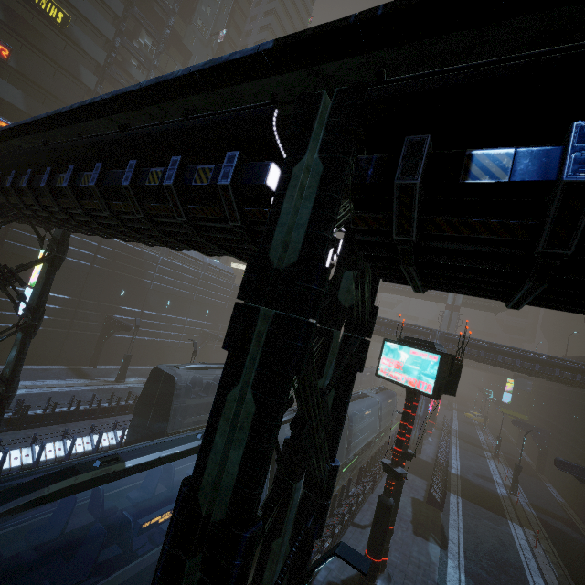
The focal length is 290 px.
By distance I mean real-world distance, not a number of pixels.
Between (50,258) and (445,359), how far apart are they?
1581cm

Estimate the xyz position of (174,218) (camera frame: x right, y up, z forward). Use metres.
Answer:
(-2.33, 1.45, 5.77)

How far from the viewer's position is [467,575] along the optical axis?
13.4 meters

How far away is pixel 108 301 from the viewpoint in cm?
2780

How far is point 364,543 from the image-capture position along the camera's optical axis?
44.7ft

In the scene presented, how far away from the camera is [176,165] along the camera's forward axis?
197 inches

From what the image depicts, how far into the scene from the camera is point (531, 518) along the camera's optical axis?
69.4 feet

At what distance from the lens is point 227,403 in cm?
354

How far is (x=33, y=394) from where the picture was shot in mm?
18938

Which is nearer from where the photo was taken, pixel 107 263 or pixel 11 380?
pixel 11 380

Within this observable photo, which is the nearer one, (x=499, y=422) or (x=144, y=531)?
(x=144, y=531)

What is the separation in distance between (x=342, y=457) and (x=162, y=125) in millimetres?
17596

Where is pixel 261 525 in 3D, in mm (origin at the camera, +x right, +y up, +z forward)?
(-344, -2611, 3283)

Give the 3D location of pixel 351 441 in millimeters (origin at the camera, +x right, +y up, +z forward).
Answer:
(4038, -10172, 20031)

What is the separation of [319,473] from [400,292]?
5541 centimetres

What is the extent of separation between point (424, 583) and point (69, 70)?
47.8 metres

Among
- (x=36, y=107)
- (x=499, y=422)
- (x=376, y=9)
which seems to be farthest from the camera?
(x=499, y=422)

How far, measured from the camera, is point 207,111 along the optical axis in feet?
16.8

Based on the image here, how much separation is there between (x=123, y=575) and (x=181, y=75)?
8907 millimetres

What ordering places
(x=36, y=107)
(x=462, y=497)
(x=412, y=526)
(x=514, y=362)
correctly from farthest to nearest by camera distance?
(x=36, y=107) > (x=514, y=362) > (x=462, y=497) > (x=412, y=526)

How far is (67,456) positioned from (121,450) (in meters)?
2.64

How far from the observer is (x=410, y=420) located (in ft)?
41.0

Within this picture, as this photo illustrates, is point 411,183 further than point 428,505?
No
